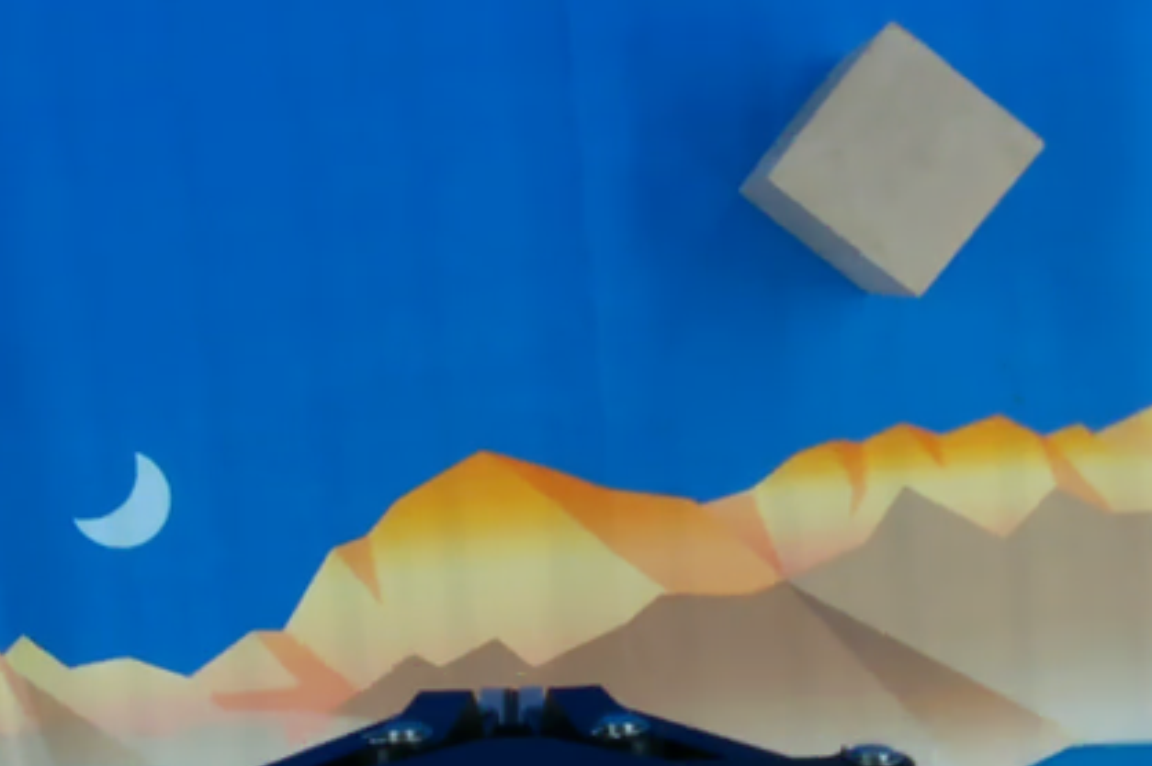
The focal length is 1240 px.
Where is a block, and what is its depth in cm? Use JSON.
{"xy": [894, 161], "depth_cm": 37.4}
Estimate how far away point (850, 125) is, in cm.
37.4
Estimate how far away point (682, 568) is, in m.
0.45
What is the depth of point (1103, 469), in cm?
43.9
